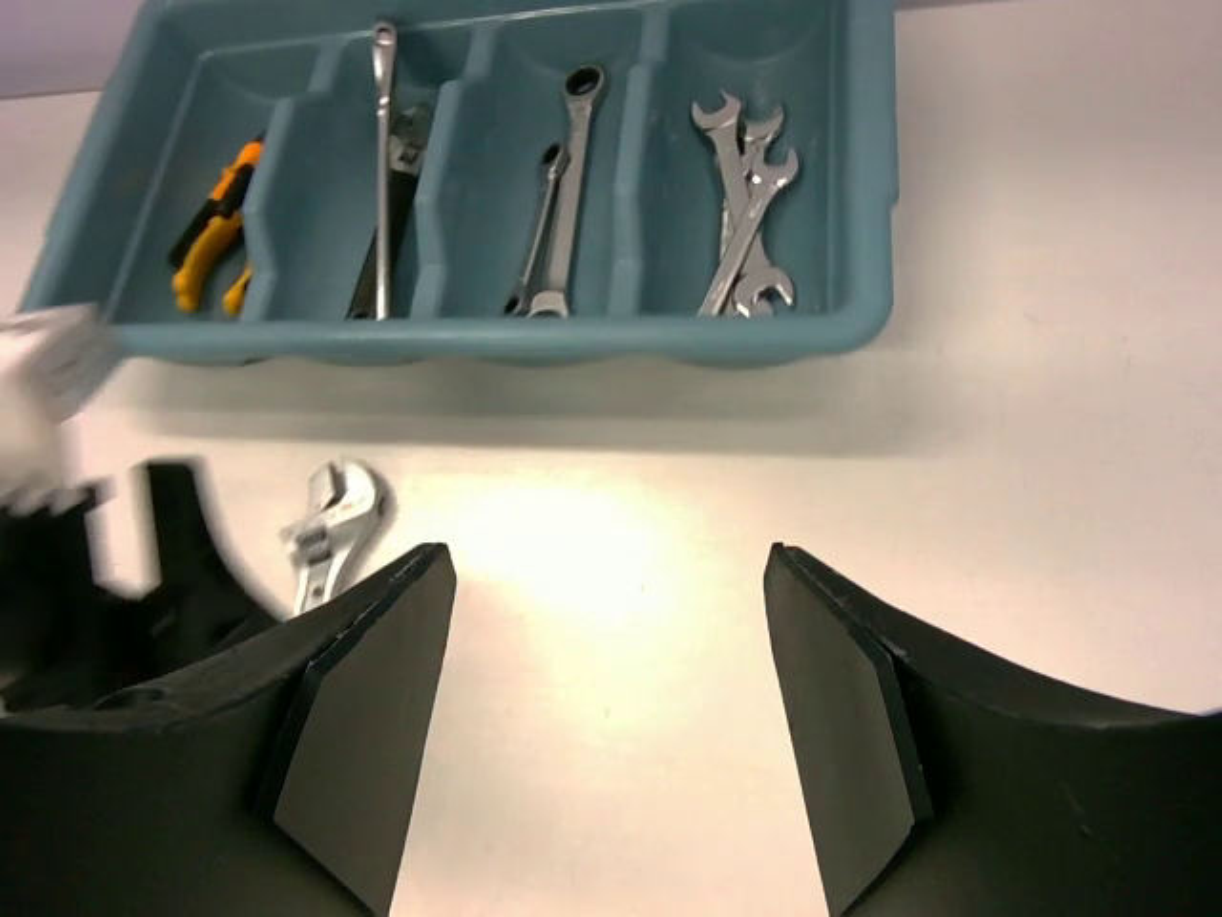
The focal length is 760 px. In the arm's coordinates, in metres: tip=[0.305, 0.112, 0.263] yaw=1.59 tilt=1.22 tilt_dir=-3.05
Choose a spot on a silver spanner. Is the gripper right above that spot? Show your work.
Silver spanner: pixel (340, 524)
Going straight down, the gripper lands at: (716, 671)
Error right in the image ≈ -0.217 m
Error up in the image ≈ 0.088 m
Image right, in the arm's axes = (cos(yaw), sin(yaw)) = (cos(1.59), sin(1.59)) = (-0.019, 1.000)
Image up, in the arm's axes = (-sin(yaw), cos(yaw)) = (-1.000, -0.019)
Move = error right · image right + error up · image up = -0.217 · (-0.019, 1.000) + 0.088 · (-1.000, -0.019) = (-0.084, -0.219) m
New position = tip + move = (0.305, 0.112) + (-0.084, -0.219) = (0.221, -0.107) m
Distance to move = √((-0.084)² + (-0.219)²) = 0.235 m
Lined up (within 0.02 m)? 0.235 ≥ 0.02, so no
